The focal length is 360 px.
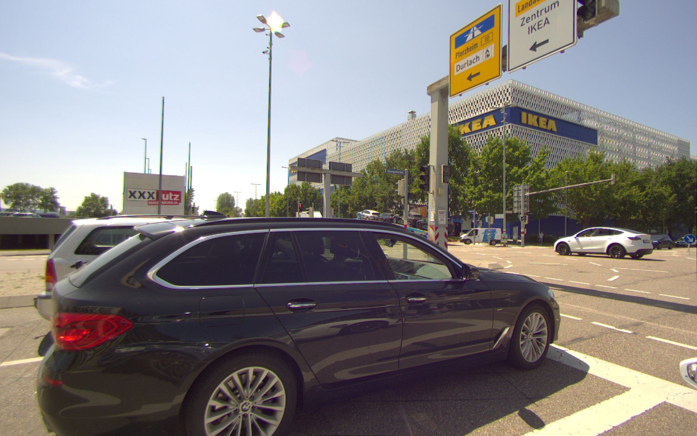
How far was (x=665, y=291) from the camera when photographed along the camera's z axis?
7.99 m

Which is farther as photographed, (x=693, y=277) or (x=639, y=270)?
(x=639, y=270)

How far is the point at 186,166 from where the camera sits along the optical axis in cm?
4404

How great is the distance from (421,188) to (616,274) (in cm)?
632

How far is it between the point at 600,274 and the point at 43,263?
12.9 m

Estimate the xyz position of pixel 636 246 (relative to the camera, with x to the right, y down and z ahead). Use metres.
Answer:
(14.06, 1.21, 17.61)

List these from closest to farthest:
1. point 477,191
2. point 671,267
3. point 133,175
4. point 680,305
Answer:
point 680,305 → point 671,267 → point 133,175 → point 477,191

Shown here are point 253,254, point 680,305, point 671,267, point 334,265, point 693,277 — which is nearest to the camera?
point 253,254

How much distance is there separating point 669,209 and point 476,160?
138 ft

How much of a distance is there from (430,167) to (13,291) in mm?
10249

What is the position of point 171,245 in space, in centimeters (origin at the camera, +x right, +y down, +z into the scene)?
(-111, 15, 221)

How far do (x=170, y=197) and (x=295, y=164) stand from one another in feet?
47.9

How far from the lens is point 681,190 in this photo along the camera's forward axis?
67.9 m

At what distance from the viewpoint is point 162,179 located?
110 ft

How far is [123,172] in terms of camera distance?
3218 centimetres

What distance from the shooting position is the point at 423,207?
13304 millimetres

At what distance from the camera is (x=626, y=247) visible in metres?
18.1

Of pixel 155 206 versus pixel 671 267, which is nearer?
pixel 671 267

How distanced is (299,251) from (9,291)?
18.9 feet

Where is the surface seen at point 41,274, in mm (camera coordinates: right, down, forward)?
(-3576, 597, 4133)

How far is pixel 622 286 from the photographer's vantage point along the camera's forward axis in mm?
8440

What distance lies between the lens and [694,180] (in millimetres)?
66339
